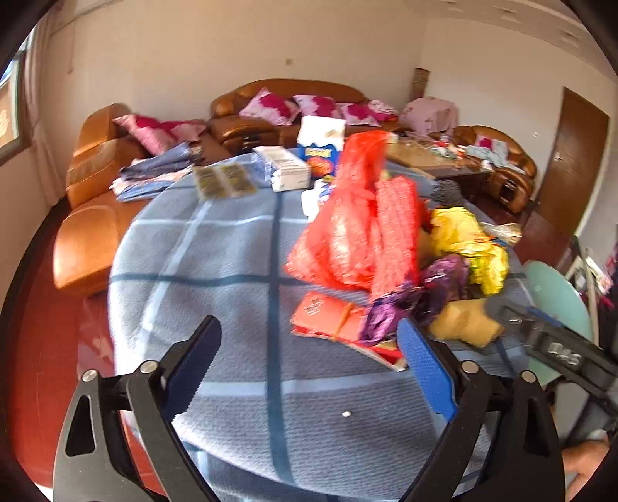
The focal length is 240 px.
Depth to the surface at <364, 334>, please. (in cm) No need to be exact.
13 cm
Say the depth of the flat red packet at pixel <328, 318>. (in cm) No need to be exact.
17 cm
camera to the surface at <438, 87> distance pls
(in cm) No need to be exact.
293 cm
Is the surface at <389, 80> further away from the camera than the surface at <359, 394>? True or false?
true
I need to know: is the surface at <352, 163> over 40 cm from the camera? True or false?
false
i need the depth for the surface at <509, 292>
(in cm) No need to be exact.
21 cm
